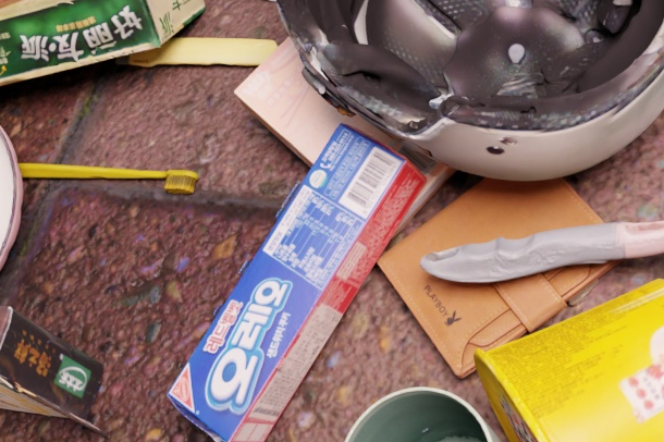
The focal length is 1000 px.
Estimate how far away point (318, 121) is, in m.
0.695
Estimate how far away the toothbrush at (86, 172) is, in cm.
80.4
